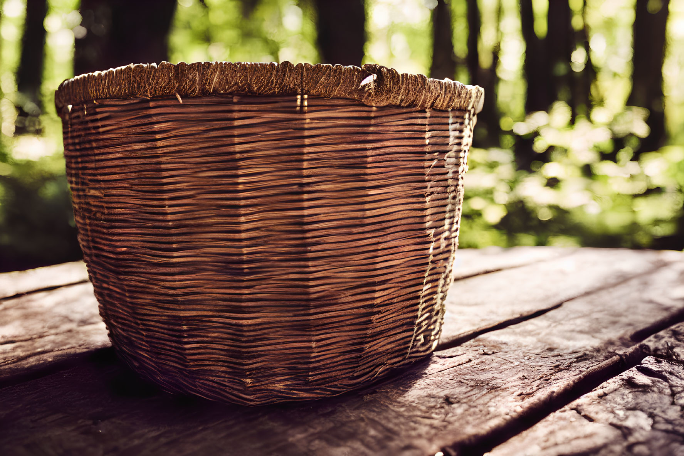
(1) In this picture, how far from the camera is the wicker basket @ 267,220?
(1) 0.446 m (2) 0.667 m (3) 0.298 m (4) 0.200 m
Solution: (1)
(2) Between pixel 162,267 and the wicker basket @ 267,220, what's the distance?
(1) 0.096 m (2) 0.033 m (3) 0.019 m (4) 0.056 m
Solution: (1)
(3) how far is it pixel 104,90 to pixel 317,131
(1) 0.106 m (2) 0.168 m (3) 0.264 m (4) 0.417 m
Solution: (2)
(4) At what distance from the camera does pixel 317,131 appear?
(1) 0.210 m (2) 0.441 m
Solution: (2)
